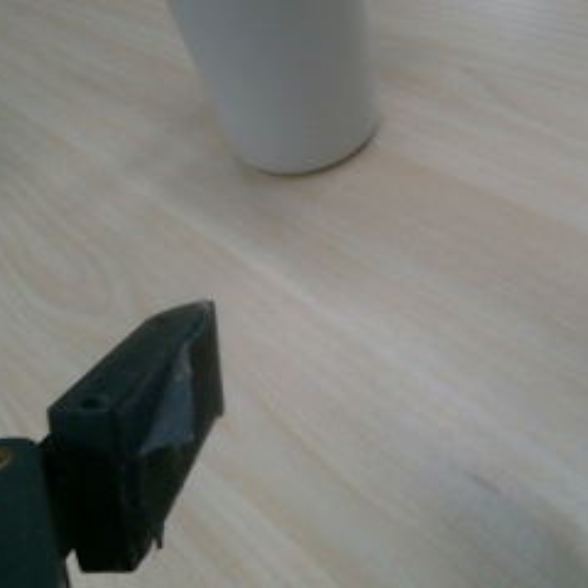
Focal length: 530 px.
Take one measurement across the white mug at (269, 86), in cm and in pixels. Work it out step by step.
Actual span: about 6.8 cm
Edges: (204, 86), (373, 86)
Span in pixels = 373 - 204 = 169 px
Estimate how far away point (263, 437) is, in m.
0.159
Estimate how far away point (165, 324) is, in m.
0.088
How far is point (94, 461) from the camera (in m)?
0.064
